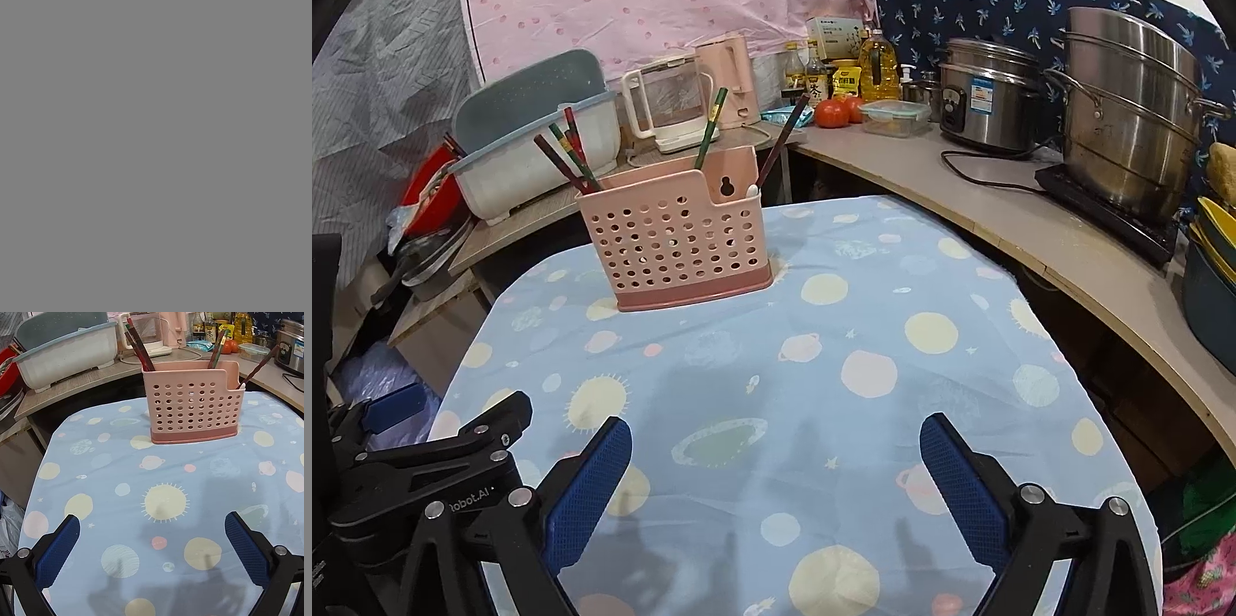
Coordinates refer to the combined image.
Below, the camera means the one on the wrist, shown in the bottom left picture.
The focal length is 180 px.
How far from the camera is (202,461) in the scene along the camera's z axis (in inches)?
12.03

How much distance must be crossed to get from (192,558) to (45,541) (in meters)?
0.18

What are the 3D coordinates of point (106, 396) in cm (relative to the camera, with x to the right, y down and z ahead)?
(-17.7, -26.1, 64.4)

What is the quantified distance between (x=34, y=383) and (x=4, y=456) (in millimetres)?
320

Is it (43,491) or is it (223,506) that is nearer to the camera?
(223,506)

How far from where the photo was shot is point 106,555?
8.18 inches

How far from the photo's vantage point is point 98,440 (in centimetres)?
37.9

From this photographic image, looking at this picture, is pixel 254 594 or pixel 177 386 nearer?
pixel 254 594

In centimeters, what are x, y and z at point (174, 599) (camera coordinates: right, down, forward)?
(2.7, 15.7, 16.1)

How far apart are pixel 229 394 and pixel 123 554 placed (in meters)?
0.30

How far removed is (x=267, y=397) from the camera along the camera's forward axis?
461 millimetres

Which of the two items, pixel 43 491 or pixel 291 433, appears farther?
pixel 291 433

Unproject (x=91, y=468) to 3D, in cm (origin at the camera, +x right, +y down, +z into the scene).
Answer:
(-11.3, 0.9, 32.0)

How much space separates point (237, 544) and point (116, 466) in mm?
257

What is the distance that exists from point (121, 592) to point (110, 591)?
13 millimetres

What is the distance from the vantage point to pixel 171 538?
21.8 cm

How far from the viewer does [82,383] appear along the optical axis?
51.0cm

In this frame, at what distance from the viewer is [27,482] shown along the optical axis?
2.208 ft

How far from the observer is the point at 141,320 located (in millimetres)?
689

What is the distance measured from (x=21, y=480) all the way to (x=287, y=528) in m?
0.92

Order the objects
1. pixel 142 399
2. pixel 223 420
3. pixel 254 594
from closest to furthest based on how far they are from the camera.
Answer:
pixel 254 594 < pixel 223 420 < pixel 142 399

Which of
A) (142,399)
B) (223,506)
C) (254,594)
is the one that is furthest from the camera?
(142,399)

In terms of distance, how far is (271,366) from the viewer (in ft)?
1.94
